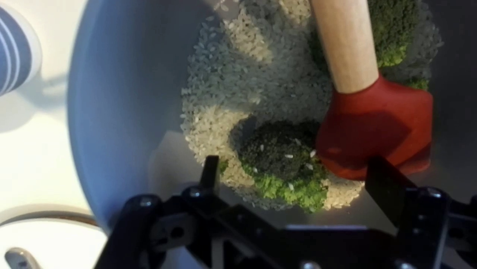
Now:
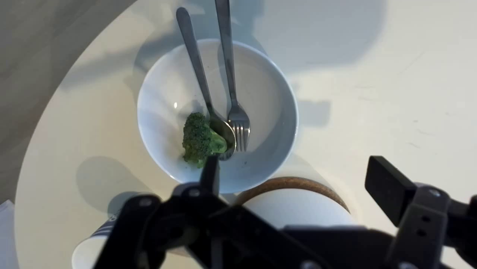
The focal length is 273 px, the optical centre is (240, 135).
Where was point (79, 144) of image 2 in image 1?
out of view
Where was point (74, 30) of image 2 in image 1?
out of view
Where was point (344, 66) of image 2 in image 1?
out of view
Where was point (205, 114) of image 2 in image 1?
out of view
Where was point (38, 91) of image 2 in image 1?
out of view
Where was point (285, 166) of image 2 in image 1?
out of view
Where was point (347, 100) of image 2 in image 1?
out of view
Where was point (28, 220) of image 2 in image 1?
out of view
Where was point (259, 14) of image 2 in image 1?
out of view
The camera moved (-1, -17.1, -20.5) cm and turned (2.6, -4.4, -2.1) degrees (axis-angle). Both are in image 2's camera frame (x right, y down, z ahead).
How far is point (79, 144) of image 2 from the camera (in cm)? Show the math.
Same point in image 1: out of view, so can't triangulate
Depth ~ 37.9 cm
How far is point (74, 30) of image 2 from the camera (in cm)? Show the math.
Same point in image 1: out of view, so can't triangulate
Depth ~ 98.7 cm
